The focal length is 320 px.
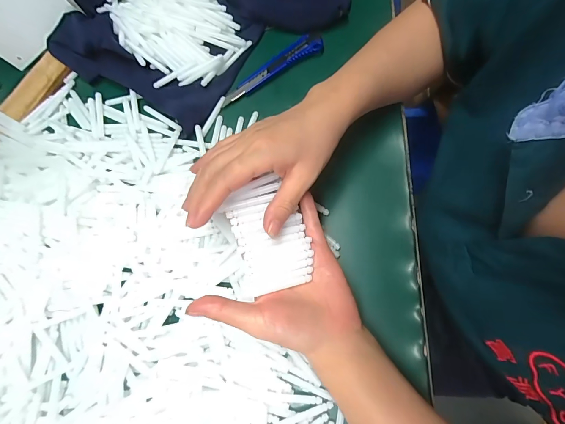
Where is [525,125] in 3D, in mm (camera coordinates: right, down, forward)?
(137, -48, 169)

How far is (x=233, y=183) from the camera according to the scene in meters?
0.242

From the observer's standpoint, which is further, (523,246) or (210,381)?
(210,381)

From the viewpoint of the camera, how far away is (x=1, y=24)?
0.380m

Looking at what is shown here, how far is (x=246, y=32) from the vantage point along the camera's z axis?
385 millimetres

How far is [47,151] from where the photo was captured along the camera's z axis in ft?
1.191

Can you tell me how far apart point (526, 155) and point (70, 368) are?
1.302 ft

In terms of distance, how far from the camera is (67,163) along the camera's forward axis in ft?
1.156

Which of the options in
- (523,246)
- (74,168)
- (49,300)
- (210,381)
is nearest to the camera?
(523,246)

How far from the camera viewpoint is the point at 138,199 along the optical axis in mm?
337

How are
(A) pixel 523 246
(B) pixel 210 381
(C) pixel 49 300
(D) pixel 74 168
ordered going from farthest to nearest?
1. (D) pixel 74 168
2. (C) pixel 49 300
3. (B) pixel 210 381
4. (A) pixel 523 246

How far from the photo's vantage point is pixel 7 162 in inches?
14.34

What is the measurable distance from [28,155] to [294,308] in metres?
0.332

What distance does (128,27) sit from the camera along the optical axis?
385 millimetres

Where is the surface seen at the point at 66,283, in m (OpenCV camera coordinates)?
(-0.202, 0.068, 0.320)

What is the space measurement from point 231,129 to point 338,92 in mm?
134

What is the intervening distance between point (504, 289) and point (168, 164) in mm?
324

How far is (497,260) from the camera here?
0.218 metres

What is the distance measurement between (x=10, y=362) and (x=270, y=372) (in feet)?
0.753

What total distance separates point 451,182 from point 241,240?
0.180 metres

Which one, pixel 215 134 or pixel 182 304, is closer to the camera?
pixel 182 304

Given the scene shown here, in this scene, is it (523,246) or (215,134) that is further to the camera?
(215,134)

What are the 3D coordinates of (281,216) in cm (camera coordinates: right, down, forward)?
(0.0, 0.4, 25.6)
